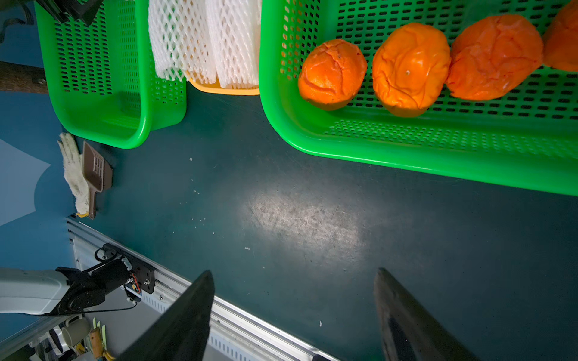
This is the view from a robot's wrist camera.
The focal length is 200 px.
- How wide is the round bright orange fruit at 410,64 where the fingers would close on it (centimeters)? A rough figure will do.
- About 6 cm.
